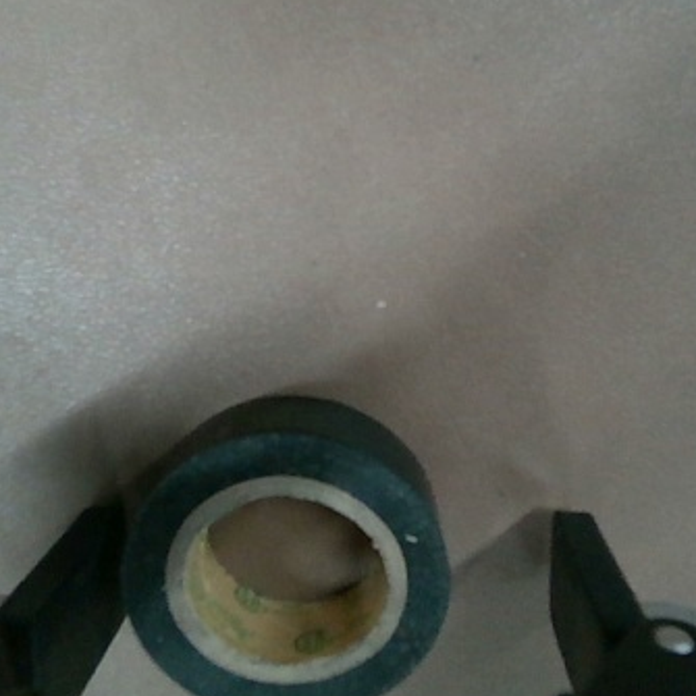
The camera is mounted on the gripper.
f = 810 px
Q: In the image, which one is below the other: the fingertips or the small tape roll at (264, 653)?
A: the small tape roll at (264, 653)
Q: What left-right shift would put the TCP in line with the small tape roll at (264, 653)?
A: left: 0.010 m
